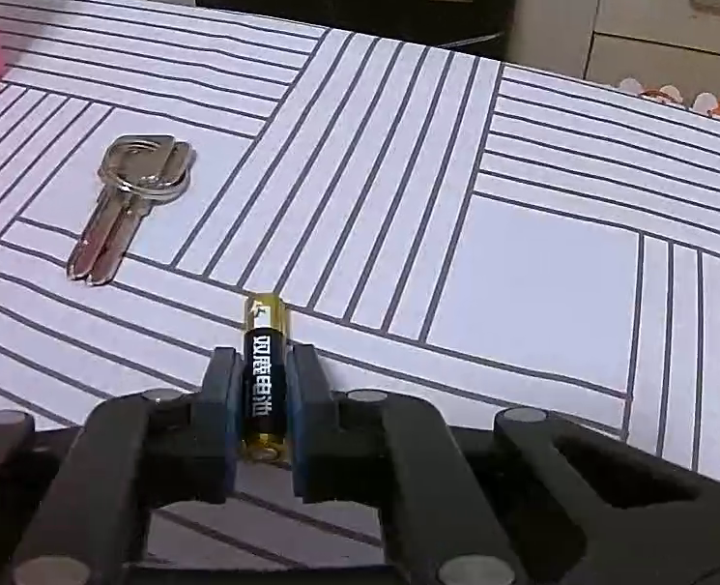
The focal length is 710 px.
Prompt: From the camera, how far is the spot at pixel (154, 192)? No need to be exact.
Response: Its depth is about 216mm.

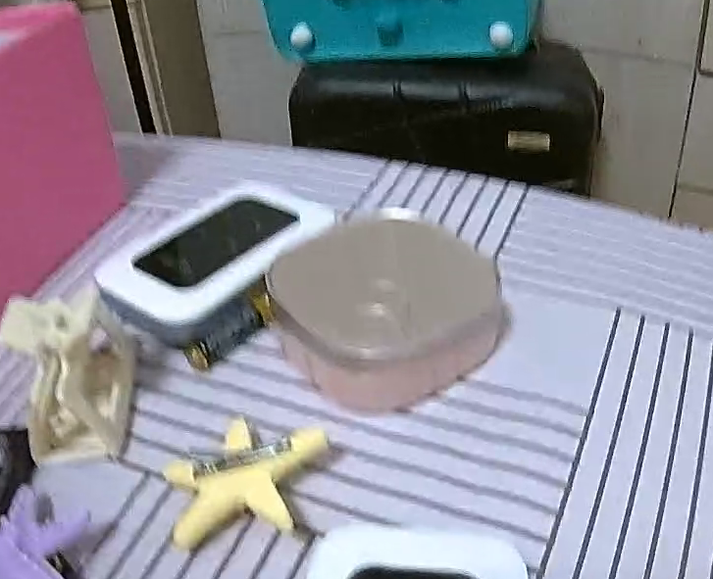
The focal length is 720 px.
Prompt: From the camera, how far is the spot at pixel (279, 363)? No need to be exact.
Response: Its depth is about 270mm.

